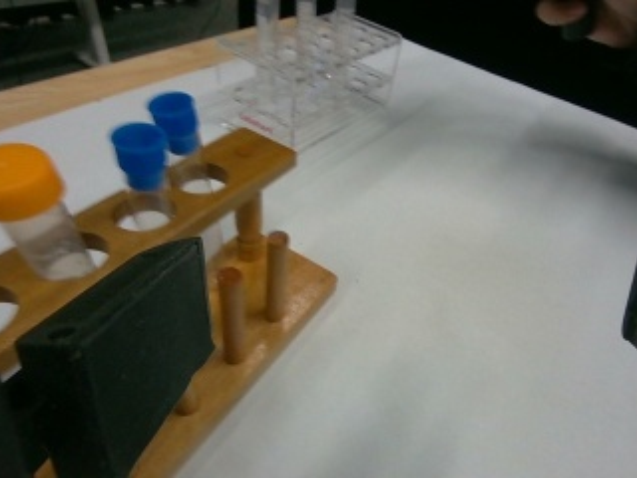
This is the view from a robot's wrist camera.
[request] Which side of the frame, left or right, would you cut away to lose the orange-capped tube at (10, 182) while keeping the cap at (138, 138)?
a. left b. right
[reply] a
[request] To move the view from the cap at (138, 138) over to the orange-capped tube at (10, 182), should the camera pan left or right?
a. left b. right
[reply] a
